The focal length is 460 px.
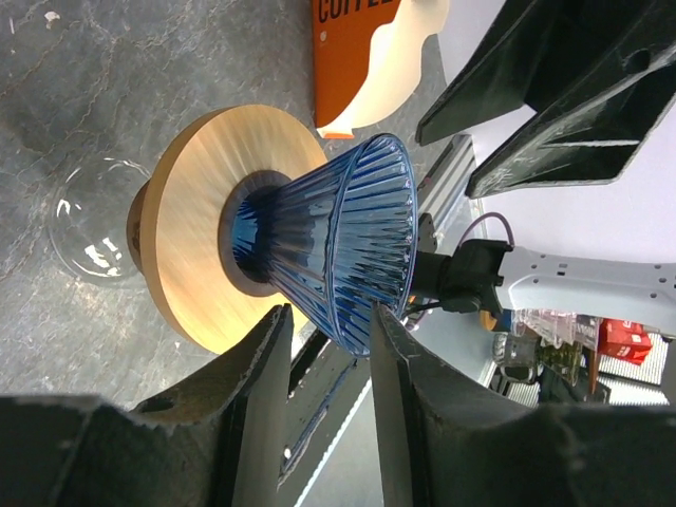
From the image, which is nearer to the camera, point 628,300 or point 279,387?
point 279,387

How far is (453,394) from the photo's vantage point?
2.97 inches

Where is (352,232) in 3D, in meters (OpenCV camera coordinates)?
(0.007, -0.010, 0.224)

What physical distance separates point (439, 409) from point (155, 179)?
0.151 metres

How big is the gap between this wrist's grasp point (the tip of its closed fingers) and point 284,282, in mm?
54

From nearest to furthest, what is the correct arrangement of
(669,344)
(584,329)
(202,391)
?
1. (202,391)
2. (584,329)
3. (669,344)

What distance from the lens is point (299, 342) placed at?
19.09 inches

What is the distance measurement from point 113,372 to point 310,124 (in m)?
0.285

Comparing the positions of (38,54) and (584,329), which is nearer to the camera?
(38,54)

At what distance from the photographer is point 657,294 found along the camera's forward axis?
0.440m

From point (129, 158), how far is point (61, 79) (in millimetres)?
61

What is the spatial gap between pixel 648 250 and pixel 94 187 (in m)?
0.824

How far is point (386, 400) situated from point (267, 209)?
0.434 ft

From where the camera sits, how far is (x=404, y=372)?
0.289ft

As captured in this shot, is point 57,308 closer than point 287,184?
No

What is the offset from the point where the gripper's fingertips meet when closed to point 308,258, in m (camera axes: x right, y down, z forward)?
(-0.008, -0.017, 0.027)

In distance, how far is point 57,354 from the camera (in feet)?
0.938

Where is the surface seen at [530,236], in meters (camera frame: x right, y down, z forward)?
(0.368, -0.033, 0.873)

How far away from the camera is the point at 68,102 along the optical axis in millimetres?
273

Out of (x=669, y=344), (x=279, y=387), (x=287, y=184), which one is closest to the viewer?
(x=279, y=387)

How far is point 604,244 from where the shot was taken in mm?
798

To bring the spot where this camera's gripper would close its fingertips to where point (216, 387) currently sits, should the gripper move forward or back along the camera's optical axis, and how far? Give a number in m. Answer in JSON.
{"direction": "back", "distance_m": 0.070}

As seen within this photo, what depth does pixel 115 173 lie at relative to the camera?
302mm

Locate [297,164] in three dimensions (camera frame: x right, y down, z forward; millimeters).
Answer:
(-21, -45, 232)

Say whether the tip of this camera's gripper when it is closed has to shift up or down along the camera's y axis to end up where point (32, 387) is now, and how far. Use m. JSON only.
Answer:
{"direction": "down", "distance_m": 0.063}

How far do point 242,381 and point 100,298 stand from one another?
0.864 feet

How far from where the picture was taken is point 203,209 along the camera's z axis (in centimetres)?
18.8
